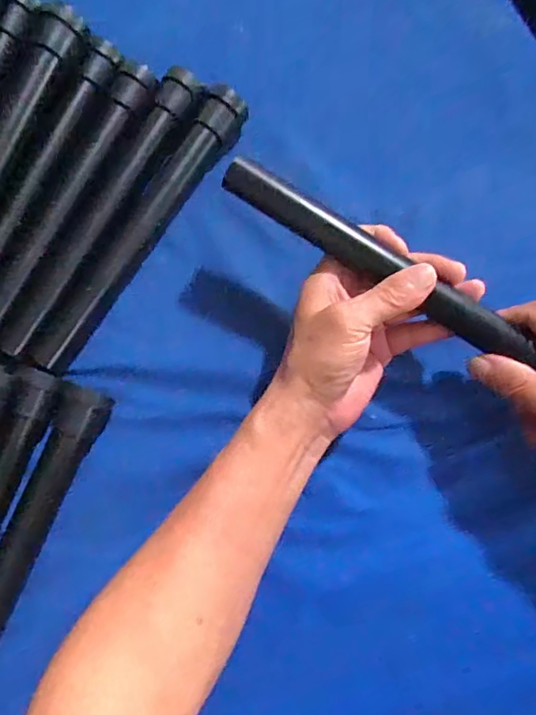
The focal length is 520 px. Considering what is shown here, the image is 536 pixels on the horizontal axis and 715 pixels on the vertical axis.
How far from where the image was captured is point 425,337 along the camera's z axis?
0.345 metres

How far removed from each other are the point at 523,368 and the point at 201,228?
24.8 cm

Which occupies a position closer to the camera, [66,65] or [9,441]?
[9,441]

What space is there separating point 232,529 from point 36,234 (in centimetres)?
25.3

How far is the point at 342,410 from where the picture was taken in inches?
13.12

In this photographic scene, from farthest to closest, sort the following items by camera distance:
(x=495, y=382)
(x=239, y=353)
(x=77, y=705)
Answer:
(x=239, y=353) → (x=495, y=382) → (x=77, y=705)

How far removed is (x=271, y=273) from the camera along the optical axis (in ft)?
1.314

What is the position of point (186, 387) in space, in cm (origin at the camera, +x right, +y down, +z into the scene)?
(-5.9, 2.2, 38.1)

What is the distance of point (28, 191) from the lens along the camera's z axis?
0.385 metres

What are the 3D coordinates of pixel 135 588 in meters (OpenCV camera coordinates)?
(-0.076, 0.132, 0.299)

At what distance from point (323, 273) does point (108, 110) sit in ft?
0.711

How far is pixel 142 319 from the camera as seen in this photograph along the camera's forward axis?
39.4 cm

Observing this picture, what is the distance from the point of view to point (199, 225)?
0.404 meters

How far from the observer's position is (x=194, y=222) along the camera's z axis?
1.325ft

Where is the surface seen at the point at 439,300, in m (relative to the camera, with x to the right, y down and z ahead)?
(0.110, -0.037, 0.334)

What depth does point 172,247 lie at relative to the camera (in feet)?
1.319

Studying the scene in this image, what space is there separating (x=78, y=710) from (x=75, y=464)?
14.7 cm

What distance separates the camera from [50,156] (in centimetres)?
39.1

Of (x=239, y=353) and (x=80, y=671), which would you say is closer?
(x=80, y=671)

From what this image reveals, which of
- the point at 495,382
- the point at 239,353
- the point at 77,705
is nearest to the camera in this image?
the point at 77,705

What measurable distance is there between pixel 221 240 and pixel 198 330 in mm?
72

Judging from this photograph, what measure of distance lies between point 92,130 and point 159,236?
9.4 cm

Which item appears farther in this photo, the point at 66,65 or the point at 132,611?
the point at 66,65
